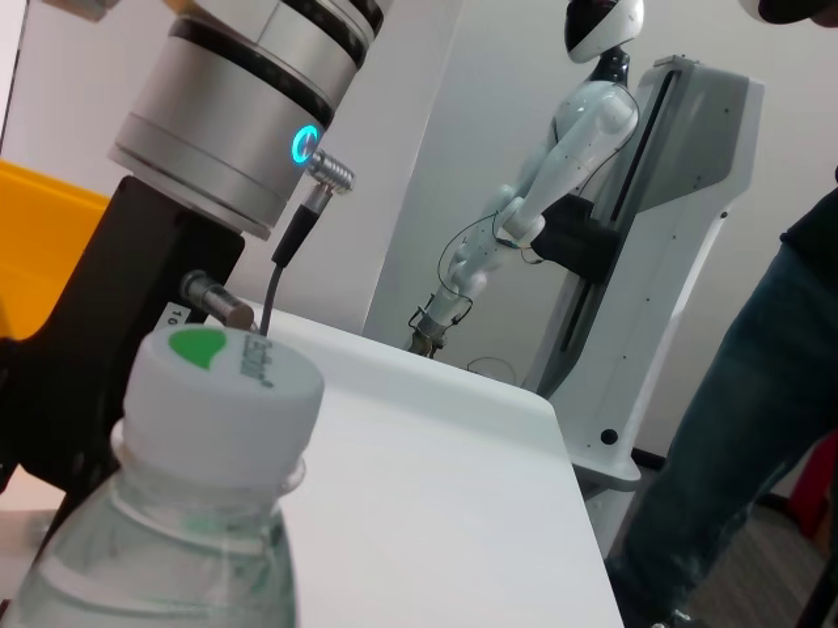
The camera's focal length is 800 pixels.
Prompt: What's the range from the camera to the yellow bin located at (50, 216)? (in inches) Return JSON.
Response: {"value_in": 19.4}

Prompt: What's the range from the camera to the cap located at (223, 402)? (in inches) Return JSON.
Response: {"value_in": 5.0}

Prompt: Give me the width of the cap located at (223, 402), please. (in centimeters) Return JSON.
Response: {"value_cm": 3.1}

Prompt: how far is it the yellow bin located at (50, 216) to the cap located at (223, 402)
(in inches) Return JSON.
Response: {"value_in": 16.5}

